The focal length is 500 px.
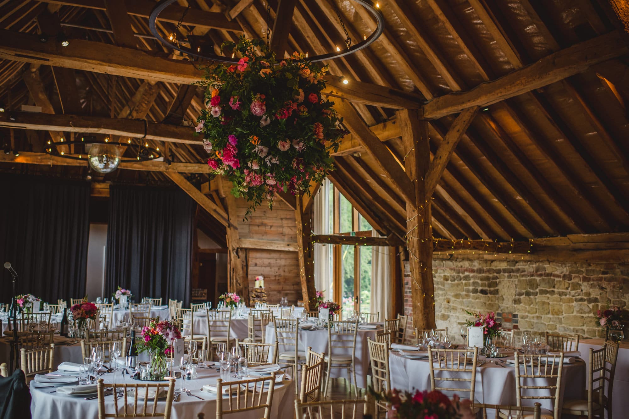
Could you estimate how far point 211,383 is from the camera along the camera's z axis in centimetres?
353

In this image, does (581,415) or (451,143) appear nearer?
(581,415)

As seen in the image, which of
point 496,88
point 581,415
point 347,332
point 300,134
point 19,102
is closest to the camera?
point 300,134

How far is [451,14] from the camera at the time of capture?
5395mm

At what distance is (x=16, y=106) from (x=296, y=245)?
7634mm

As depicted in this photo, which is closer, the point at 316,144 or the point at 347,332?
the point at 316,144

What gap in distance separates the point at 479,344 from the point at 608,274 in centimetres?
334

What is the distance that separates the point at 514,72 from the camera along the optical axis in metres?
5.48

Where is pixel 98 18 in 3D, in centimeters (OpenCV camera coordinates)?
(-468, -413, 1088)

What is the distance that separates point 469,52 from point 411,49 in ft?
3.02

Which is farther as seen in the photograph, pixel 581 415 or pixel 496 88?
pixel 496 88

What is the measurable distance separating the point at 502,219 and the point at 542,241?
0.68 metres

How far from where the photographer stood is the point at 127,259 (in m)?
13.0

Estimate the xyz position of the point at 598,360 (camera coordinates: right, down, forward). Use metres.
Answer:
(2.58, 1.37, 4.56)

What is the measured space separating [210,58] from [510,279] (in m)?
6.82

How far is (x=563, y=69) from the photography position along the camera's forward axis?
4953mm

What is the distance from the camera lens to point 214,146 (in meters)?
3.00

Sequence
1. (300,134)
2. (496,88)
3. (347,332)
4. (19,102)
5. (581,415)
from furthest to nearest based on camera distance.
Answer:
(19,102) → (347,332) → (496,88) → (581,415) → (300,134)

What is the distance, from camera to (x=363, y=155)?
9008 mm

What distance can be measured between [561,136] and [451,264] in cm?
431

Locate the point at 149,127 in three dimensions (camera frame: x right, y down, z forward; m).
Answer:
(-2.57, -1.27, 7.80)

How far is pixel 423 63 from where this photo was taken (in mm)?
6410

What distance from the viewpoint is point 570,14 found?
482 cm
